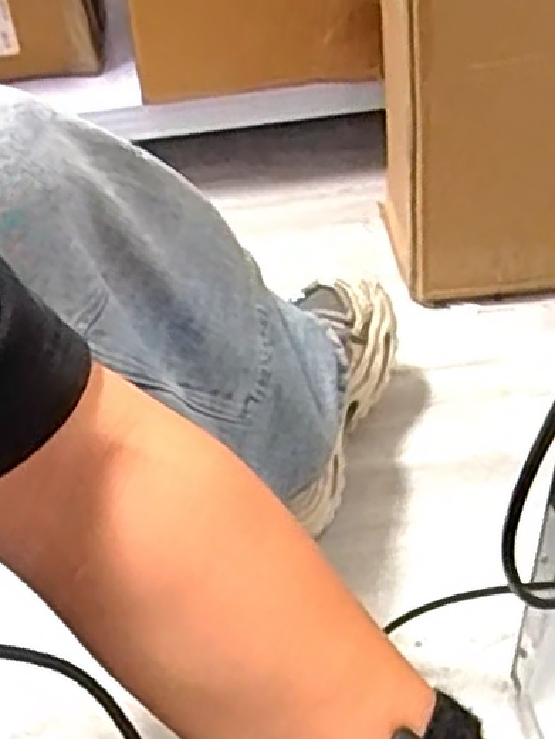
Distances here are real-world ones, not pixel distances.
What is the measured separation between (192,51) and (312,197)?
262 millimetres

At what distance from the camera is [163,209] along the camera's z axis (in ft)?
1.845

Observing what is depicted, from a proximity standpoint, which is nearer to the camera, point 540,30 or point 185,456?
point 185,456

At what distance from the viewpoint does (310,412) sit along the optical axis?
722 millimetres

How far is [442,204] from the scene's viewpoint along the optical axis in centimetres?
102.4

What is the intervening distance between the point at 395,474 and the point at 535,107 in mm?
399

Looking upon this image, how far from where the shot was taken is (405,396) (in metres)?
0.968

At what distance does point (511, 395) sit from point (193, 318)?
1.602ft

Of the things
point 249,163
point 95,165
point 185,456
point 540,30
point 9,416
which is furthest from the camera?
point 249,163

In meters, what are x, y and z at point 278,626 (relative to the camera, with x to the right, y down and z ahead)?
(0.001, 0.085, 0.309)

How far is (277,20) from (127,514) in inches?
35.84

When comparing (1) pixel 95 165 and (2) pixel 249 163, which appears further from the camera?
(2) pixel 249 163

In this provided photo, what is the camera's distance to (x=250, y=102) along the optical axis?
117.9cm

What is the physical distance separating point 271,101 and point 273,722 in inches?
38.65

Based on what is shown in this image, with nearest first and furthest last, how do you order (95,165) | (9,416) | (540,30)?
(9,416)
(95,165)
(540,30)

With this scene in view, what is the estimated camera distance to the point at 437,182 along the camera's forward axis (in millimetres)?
1010

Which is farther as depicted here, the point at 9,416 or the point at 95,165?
the point at 95,165

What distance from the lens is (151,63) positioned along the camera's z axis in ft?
3.654

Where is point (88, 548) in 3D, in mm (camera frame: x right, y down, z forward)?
(-64, 60, 316)

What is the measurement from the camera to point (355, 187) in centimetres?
126.7

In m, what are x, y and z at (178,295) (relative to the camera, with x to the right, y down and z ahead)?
(-0.060, -0.045, 0.574)

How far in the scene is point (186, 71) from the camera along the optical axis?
3.669 feet

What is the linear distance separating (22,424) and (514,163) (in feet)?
2.648
